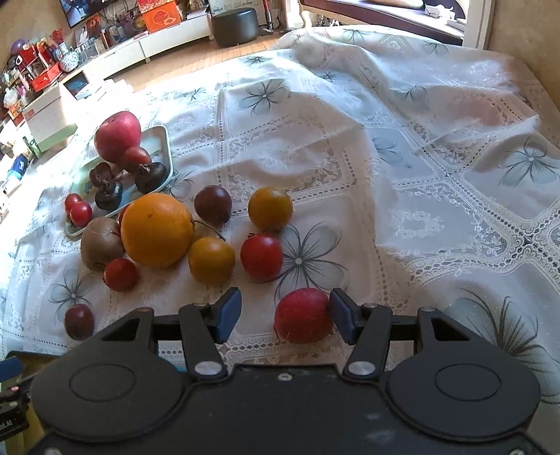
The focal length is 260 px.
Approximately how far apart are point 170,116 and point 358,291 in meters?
0.38

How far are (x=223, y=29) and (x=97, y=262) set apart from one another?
218.3 centimetres

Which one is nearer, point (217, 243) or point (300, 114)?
point (217, 243)

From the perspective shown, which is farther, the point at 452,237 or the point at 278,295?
the point at 278,295

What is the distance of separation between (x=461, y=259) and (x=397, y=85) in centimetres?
33.5

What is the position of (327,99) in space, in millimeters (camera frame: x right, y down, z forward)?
(48, -155, 278)

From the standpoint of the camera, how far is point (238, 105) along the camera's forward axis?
13.07 inches

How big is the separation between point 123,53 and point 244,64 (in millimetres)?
2488

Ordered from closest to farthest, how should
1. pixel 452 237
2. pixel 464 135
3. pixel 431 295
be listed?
pixel 431 295
pixel 452 237
pixel 464 135

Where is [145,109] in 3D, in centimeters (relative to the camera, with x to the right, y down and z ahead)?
(-28.9, -24.9, 43.6)

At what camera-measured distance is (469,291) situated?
0.10 metres

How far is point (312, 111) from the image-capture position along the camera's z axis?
10.83 inches

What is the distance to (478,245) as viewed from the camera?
13.7 centimetres

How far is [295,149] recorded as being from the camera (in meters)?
0.27

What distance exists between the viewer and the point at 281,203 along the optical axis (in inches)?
8.18

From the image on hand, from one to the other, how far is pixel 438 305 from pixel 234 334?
143mm

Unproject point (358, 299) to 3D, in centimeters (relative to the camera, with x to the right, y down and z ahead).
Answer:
(5.2, 5.0, 18.0)

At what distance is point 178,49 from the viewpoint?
201.9 centimetres

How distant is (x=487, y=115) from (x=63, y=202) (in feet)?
2.02

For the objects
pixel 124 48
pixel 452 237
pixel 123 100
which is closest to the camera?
pixel 452 237

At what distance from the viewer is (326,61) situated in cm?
44.3

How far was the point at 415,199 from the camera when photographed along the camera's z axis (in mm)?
205

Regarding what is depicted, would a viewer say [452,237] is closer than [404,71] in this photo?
Yes
